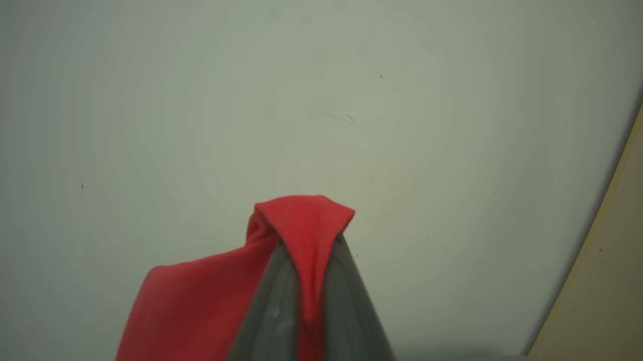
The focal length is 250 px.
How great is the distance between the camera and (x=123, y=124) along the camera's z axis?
38.9 cm

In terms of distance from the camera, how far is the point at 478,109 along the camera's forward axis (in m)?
0.502

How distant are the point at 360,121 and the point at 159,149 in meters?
0.363

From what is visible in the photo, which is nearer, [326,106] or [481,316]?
[326,106]

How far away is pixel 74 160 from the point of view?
0.385m

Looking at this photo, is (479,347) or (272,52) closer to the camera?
(272,52)

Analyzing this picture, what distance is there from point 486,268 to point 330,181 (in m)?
0.485

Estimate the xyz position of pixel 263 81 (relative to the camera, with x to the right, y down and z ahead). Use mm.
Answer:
(-101, -205, 415)

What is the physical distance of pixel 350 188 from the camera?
1.634ft

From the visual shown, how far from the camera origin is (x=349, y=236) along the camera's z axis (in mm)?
520

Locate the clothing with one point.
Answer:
(301, 226)

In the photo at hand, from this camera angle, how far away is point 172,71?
15.04 inches

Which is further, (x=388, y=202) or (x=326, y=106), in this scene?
(x=388, y=202)

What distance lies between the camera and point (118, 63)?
0.363m

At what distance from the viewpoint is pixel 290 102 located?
1.423 ft

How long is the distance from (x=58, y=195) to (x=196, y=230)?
23.1cm

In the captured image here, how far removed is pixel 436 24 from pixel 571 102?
0.378 m

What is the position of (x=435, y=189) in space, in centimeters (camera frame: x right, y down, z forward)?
(25.1, -2.4, 54.1)
